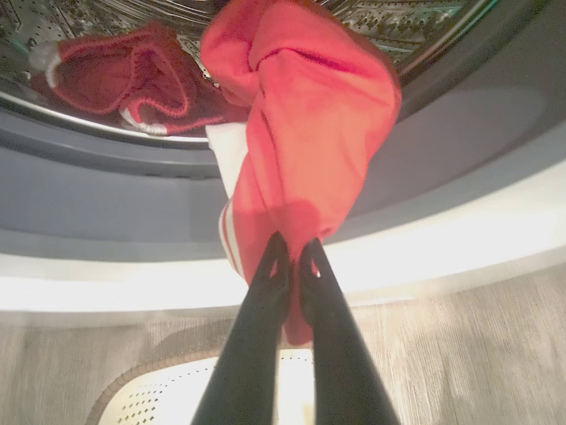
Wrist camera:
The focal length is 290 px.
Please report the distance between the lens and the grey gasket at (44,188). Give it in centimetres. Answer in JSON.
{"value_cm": 17.5}
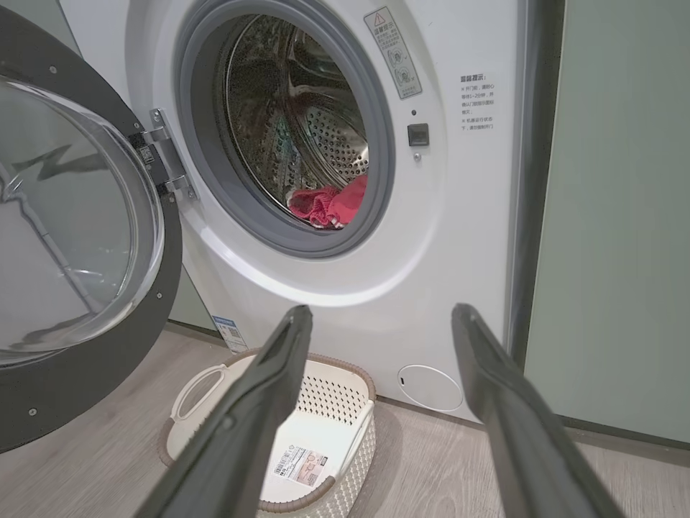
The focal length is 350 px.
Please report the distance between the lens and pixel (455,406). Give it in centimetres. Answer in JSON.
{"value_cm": 57.6}
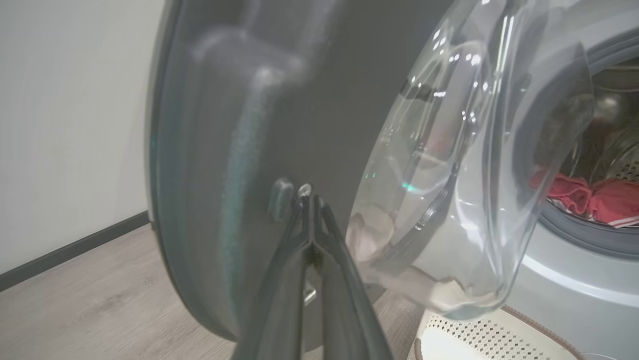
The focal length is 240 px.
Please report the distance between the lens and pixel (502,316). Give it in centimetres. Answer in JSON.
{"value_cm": 49.4}
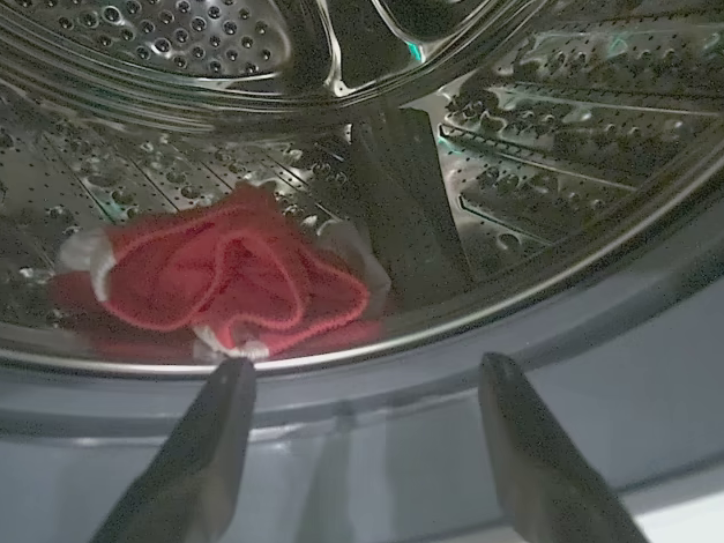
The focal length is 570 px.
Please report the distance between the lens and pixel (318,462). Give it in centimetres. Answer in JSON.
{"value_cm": 20.4}
